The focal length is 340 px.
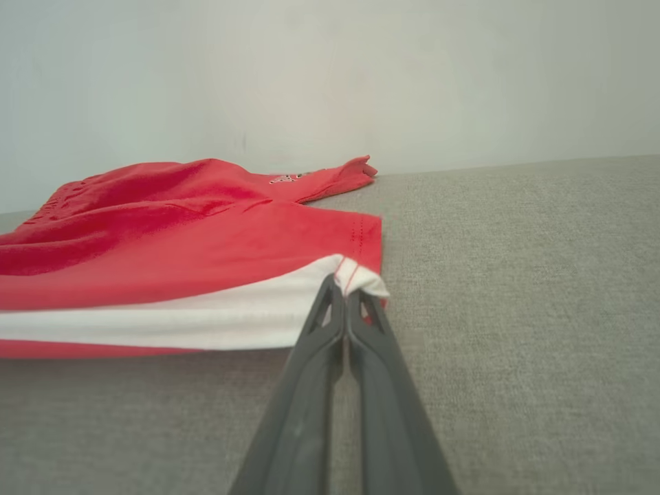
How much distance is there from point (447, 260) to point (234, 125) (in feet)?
1.324

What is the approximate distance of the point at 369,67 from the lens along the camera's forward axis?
39.2 centimetres

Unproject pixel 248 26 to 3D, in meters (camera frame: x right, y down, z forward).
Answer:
(-0.093, -0.251, 0.384)

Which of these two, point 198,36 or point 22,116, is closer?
point 198,36

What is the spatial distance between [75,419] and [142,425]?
35 mm

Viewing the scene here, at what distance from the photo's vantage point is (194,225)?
0.236 metres

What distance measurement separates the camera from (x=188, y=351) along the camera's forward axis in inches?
6.23

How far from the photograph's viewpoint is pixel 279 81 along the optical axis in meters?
0.420

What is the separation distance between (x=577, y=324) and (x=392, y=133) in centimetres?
36.9

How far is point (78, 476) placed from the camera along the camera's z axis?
128 mm

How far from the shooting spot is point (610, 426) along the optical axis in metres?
0.093

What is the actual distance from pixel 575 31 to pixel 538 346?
38.8 centimetres

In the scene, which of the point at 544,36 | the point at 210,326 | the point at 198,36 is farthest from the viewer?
the point at 198,36

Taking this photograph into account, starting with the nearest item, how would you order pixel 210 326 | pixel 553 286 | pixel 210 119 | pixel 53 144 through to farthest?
pixel 553 286, pixel 210 326, pixel 210 119, pixel 53 144

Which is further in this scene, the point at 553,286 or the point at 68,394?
the point at 68,394

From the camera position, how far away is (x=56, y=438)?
14.3cm

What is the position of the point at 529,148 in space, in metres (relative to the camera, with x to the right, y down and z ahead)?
(0.260, -0.129, 0.422)

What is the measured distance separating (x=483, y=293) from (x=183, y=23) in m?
0.444

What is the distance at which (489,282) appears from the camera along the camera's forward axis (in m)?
0.141

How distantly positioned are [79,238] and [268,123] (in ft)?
0.956

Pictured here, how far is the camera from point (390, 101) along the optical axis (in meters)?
0.414

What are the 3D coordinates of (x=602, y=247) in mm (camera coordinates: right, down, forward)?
(124, 0, 143)

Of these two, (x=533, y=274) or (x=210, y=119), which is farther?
(x=210, y=119)
